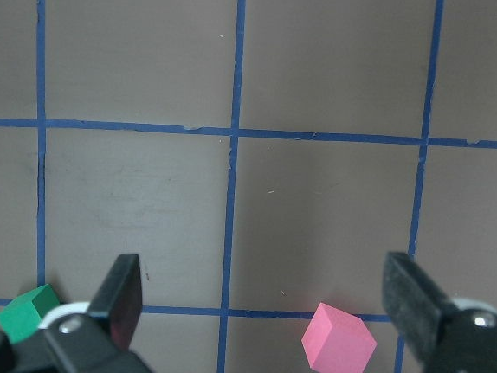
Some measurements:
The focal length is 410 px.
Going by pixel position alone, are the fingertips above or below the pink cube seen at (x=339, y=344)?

Above.

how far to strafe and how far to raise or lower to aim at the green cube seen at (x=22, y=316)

Left: 26.2 cm / down: 20.0 cm.

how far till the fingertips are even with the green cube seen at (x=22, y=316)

27.0 cm.

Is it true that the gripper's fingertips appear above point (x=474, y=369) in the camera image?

Yes.

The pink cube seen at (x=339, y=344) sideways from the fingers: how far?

Right: 10.8 cm.

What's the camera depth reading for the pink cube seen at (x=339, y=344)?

47.3 cm.

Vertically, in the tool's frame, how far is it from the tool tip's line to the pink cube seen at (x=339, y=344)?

Down: 23.4 cm.

